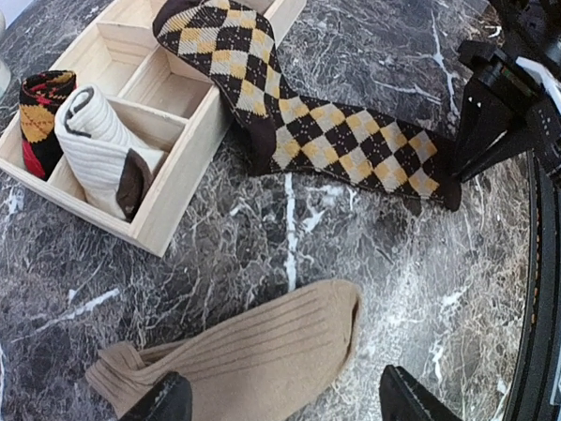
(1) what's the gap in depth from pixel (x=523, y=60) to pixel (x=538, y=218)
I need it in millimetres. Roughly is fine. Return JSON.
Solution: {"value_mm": 79}
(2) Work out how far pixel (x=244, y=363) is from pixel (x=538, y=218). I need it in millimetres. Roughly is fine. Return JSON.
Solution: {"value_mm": 290}
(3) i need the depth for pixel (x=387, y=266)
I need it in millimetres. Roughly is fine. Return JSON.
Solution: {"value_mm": 221}
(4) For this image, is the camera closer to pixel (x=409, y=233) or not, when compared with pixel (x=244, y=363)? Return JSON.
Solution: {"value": false}
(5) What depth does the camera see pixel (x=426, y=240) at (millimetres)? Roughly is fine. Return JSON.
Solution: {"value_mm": 229}
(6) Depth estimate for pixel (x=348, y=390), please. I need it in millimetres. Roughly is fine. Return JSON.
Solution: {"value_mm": 191}
